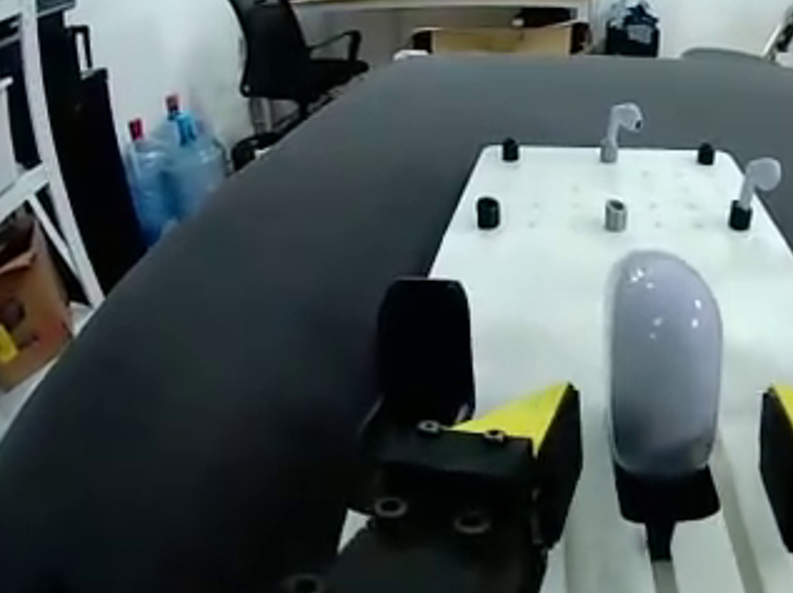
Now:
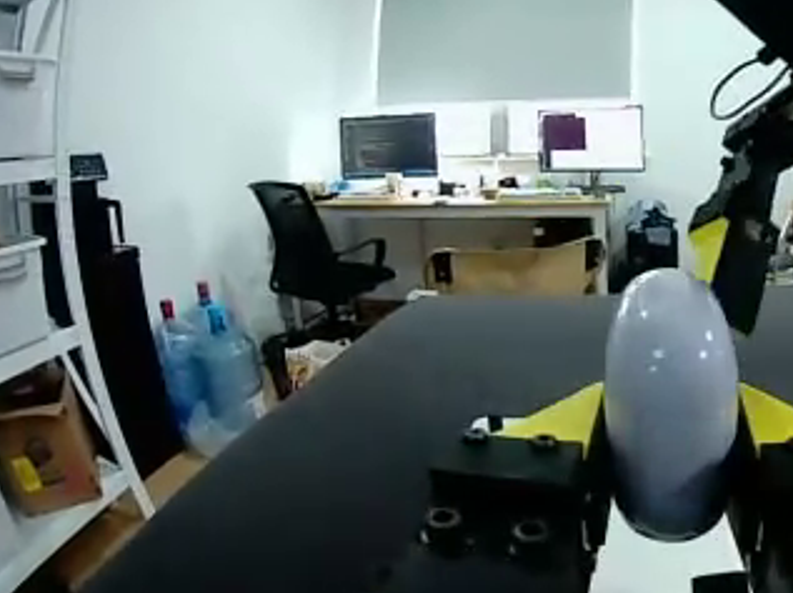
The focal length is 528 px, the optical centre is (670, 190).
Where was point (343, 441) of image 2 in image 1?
[328, 180]
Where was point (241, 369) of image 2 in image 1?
[210, 175]
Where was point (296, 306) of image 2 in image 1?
[266, 109]
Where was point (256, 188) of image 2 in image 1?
out of view
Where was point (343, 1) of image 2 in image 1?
out of view
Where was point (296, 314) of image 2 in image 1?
[266, 117]
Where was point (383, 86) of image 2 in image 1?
out of view
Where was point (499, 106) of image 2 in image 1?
out of view
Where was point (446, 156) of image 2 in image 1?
out of view
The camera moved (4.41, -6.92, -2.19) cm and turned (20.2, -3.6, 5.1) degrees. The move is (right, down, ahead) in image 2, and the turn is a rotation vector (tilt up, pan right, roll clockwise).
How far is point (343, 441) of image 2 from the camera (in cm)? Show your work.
In image 1: (328, 180)
Lens distortion: too large to triangulate
Estimated depth ≈ 29.1 cm
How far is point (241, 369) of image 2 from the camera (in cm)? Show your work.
In image 1: (210, 175)
Lens distortion: too large to triangulate
Estimated depth ≈ 121.8 cm
